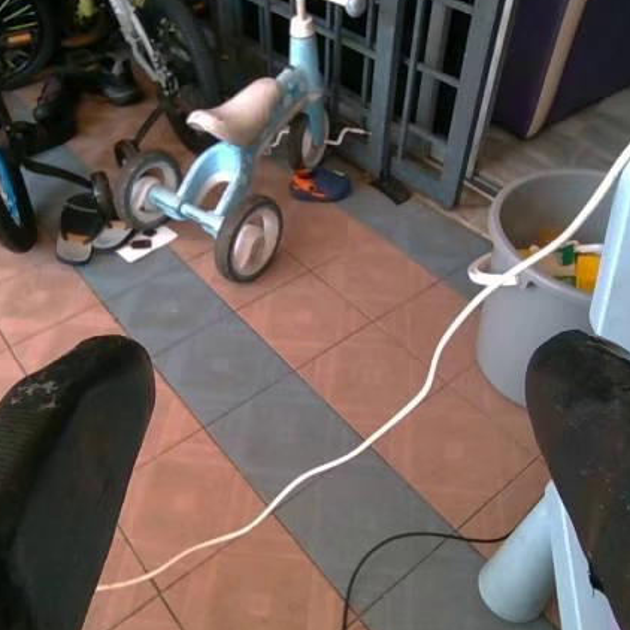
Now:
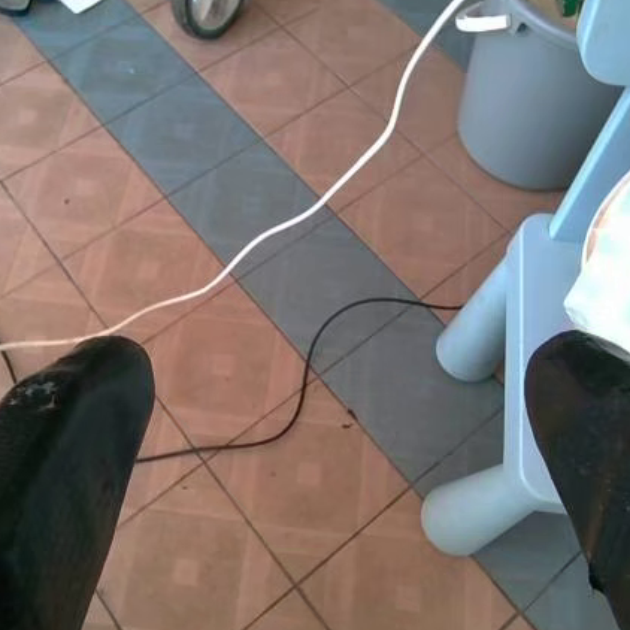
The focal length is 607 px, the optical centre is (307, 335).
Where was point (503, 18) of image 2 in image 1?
[513, 277]
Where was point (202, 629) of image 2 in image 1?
out of view
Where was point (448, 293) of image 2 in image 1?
[484, 523]
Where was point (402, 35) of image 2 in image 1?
[417, 275]
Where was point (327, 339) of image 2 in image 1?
[365, 575]
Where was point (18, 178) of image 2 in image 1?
hidden
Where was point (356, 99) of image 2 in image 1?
[380, 333]
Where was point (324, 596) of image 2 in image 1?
out of view
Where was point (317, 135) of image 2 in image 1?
[346, 366]
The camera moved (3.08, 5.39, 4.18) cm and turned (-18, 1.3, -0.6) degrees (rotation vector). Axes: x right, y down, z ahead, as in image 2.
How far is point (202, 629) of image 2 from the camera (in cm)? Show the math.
Same point in image 1: out of view, so can't triangulate
Depth ≈ 73.8 cm
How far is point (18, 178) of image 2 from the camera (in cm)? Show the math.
Same point in image 1: hidden, so can't triangulate
Depth ≈ 96.9 cm
